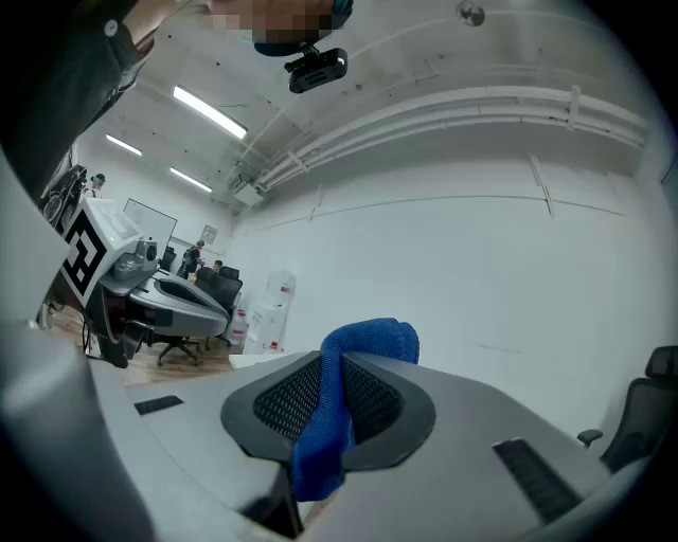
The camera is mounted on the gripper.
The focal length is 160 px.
<question>distance from camera to the point at <418, 169>? Spell it out.</question>
<answer>one hundred thirty-seven centimetres</answer>
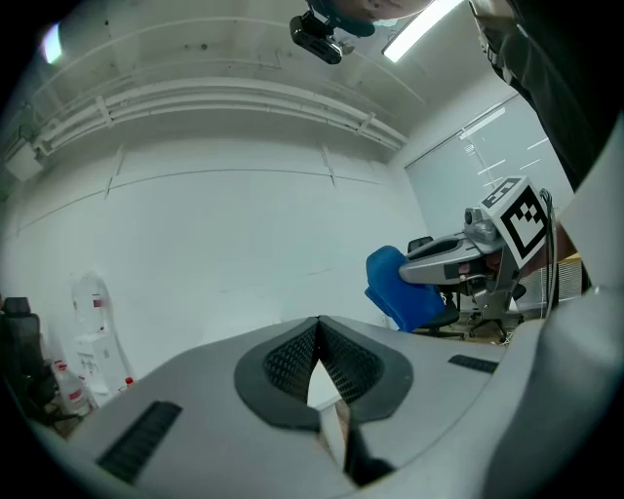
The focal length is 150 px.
<question>distance from camera to the cloth located at <401, 287>? Spell it out.</question>
<answer>seventeen centimetres</answer>
